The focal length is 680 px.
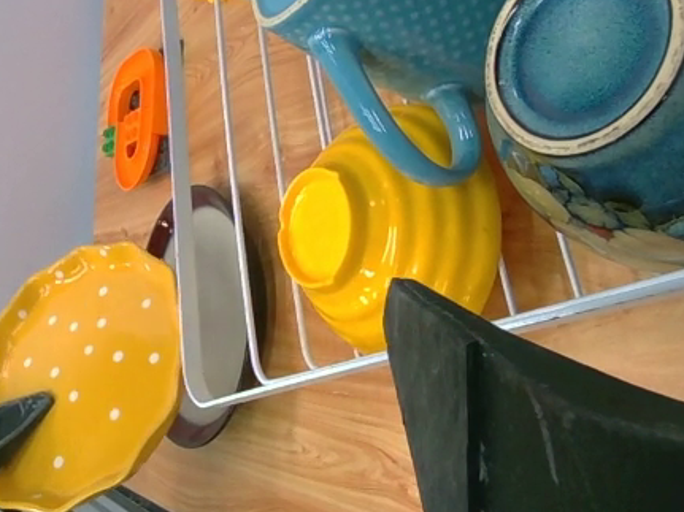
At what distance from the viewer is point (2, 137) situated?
2.528ft

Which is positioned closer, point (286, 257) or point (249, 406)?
point (286, 257)

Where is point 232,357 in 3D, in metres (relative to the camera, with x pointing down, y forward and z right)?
(0.072, 0.482, -0.078)

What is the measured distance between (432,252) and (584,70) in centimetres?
10.9

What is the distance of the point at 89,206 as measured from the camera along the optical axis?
83.0 cm

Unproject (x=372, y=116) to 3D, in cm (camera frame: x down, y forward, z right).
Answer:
(-5.2, 25.5, 1.0)

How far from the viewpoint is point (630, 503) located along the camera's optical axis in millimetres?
70

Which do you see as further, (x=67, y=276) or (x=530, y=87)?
(x=67, y=276)

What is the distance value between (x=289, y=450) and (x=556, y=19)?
326 mm

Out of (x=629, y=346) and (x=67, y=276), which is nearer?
(x=629, y=346)

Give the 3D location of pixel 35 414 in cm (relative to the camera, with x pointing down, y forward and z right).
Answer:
(10.9, 44.1, -20.7)

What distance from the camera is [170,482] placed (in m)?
0.58

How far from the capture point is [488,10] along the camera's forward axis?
25.8 centimetres

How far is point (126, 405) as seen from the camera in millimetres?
429

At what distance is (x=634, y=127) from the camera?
0.19 m

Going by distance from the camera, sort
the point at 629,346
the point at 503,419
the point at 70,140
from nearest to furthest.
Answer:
the point at 503,419
the point at 629,346
the point at 70,140

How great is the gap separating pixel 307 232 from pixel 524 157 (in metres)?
0.13

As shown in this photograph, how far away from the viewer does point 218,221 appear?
0.50 metres

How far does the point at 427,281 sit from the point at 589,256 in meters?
0.06

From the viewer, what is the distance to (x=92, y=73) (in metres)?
0.85

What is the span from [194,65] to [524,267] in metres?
0.40

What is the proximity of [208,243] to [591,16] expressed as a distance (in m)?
0.36

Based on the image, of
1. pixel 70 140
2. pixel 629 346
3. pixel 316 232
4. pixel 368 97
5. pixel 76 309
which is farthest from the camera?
pixel 70 140
